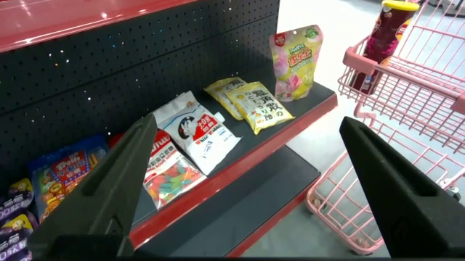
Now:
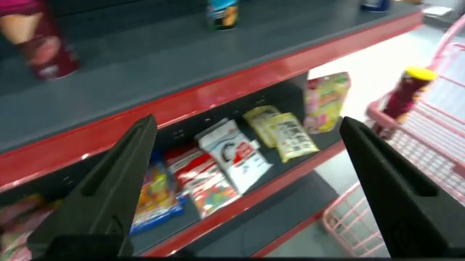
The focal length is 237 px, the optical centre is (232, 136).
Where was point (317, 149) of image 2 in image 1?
[291, 117]
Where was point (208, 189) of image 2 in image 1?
[163, 173]
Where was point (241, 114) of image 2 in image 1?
[203, 87]
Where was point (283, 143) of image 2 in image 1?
[253, 112]
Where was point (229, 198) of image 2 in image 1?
[191, 181]
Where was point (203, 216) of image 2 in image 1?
[159, 206]
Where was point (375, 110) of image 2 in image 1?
[354, 55]
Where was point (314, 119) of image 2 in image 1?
[286, 84]
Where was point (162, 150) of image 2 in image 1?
[107, 134]
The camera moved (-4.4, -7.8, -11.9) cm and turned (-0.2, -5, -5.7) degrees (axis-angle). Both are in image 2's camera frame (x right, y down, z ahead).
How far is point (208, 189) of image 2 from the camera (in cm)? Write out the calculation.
Same point in image 1: (163, 173)
Lens distortion: small
Without the rotation = (163, 173) rotated by (0.2, 5, 5.7) degrees = (182, 165)
Parallax in x = 182 - 208 = -26 px
Pixels from centre = 182 - 232 = -50 px
Depth = (focal length * move right - pixels from centre * move ahead) / parallax = (237 * (-4.4) - (-50) * (-11.9)) / (-26) = (-1042.8 - 595) / (-26) = -1637.8 / (-26) = 63.0 cm
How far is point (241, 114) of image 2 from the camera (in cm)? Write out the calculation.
Same point in image 1: (203, 87)
Lens distortion: small
Without the rotation = (203, 87) rotated by (0.2, 5, 5.7) degrees = (229, 85)
Parallax in y = 85 - 114 = -29 px
Pixels from centre = 85 - 136 = -51 px
Depth = (focal length * move down - pixels from centre * move ahead) / parallax = (237 * (-7.8) - (-51) * (-11.9)) / (-29) = (-1848.6 - 606.9) / (-29) = -2455.5 / (-29) = 84.7 cm
